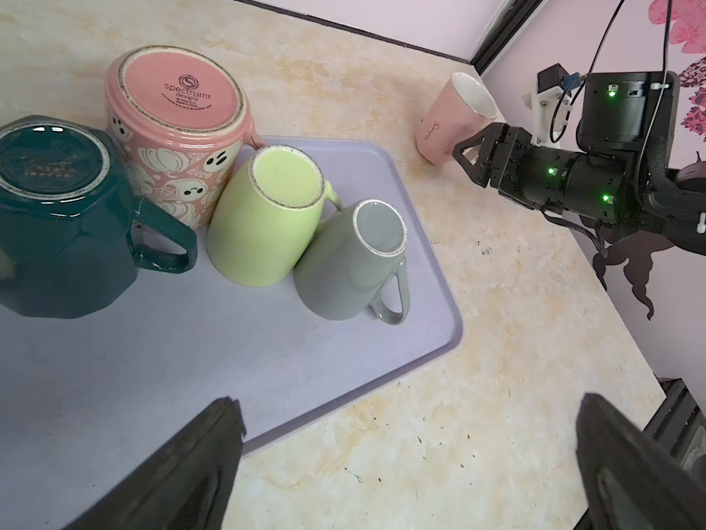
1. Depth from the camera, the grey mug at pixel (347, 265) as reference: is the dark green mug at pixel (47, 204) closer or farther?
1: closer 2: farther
1
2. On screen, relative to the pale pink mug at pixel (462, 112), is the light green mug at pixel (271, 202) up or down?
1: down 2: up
1
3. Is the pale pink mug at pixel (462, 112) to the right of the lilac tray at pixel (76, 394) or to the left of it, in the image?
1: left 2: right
2
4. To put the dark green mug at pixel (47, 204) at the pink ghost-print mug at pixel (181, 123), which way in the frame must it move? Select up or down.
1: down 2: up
2
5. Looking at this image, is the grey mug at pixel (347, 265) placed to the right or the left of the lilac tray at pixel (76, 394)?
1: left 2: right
2
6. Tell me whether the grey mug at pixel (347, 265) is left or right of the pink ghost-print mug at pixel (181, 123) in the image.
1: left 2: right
2
